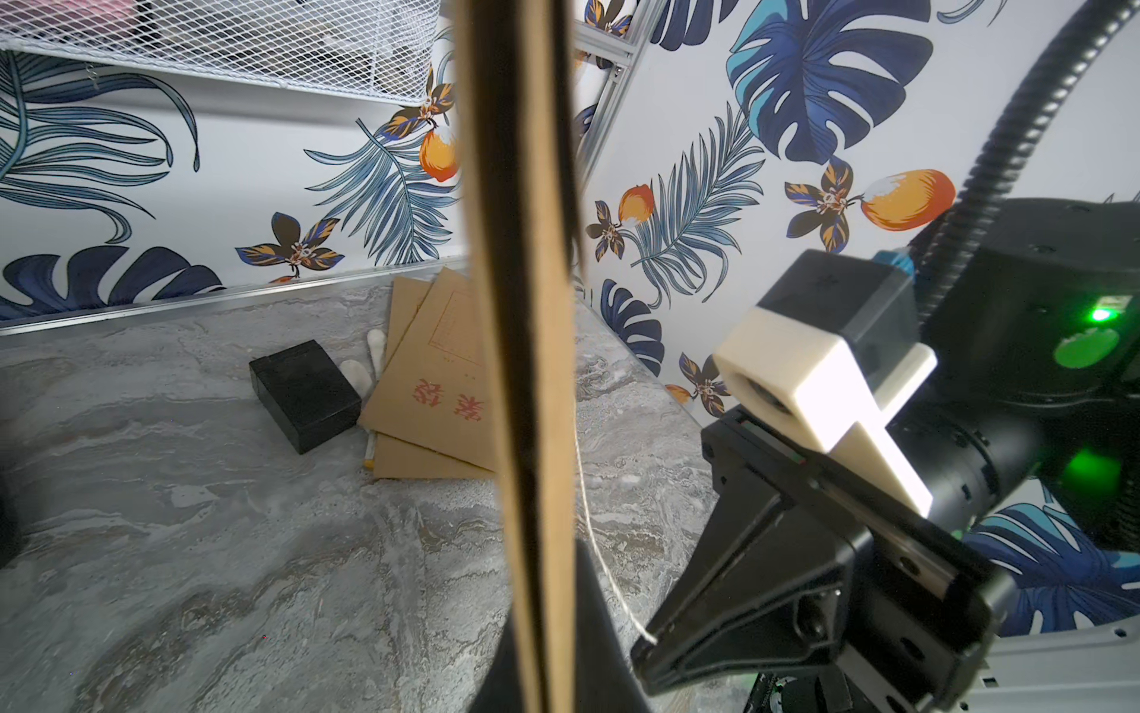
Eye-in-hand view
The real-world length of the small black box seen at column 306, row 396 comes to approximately 11 centimetres.
